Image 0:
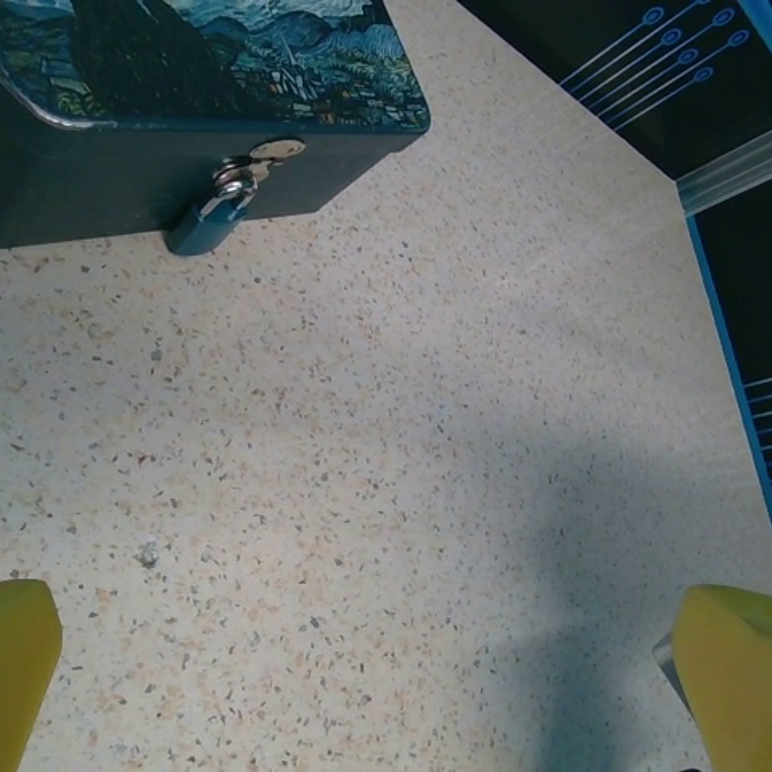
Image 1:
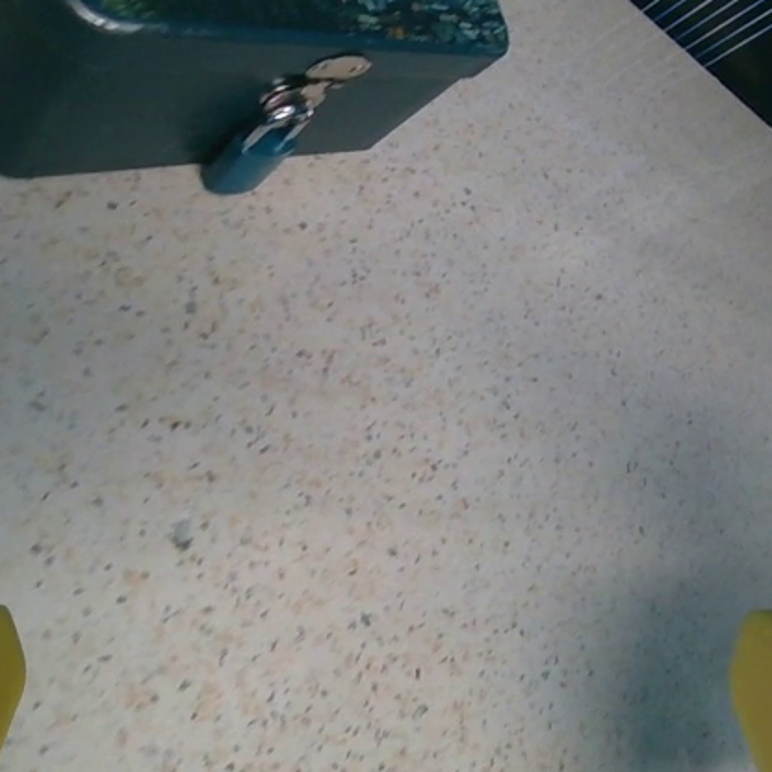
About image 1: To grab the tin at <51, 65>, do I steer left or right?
Should be left.
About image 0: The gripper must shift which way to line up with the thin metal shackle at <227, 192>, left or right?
Looks like left.
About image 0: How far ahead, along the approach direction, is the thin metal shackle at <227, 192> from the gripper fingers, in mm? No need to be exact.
161 mm.
